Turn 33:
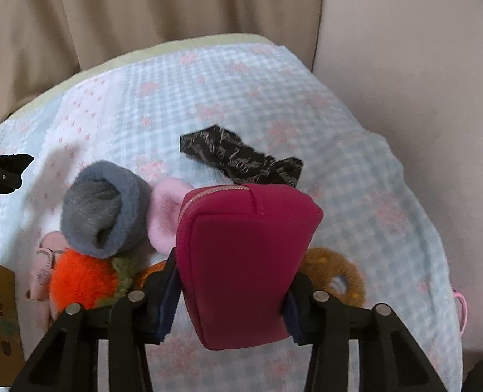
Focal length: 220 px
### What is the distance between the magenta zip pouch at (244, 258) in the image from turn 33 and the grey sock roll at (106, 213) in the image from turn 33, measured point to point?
From the magenta zip pouch at (244, 258) in the image from turn 33 to the grey sock roll at (106, 213) in the image from turn 33 it is 117 millimetres.

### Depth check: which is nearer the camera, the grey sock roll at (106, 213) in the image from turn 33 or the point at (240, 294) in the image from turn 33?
Of the grey sock roll at (106, 213) in the image from turn 33 and the point at (240, 294) in the image from turn 33, nearest the camera position is the point at (240, 294) in the image from turn 33.

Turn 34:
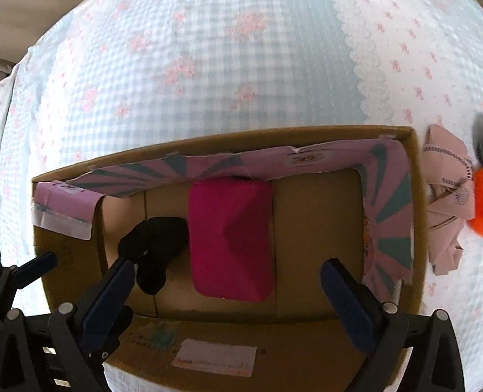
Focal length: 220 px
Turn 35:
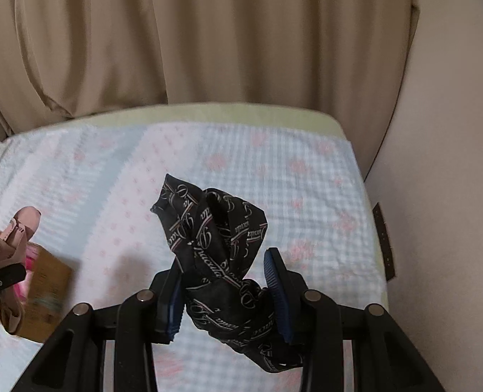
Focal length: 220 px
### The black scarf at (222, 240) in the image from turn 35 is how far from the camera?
The z-distance from the camera to the black scarf at (222, 240) in the image from turn 35 is 107 millimetres.

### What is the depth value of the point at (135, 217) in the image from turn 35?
The point at (135, 217) in the image from turn 35 sits 384 millimetres from the camera.

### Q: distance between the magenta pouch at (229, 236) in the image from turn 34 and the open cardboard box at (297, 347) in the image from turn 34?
A string stretched from the magenta pouch at (229, 236) in the image from turn 34 to the open cardboard box at (297, 347) in the image from turn 34 would measure 115 millimetres.

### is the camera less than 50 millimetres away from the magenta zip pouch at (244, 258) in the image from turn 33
no

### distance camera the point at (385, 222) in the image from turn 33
The camera sees the point at (385, 222) in the image from turn 33 at a depth of 201 millimetres.

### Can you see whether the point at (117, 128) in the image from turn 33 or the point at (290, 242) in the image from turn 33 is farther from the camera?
Comparing the point at (117, 128) in the image from turn 33 with the point at (290, 242) in the image from turn 33, the object at greater depth is the point at (117, 128) in the image from turn 33.

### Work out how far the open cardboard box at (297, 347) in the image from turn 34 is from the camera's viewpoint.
The open cardboard box at (297, 347) in the image from turn 34 appears at a camera distance of 150 millimetres.

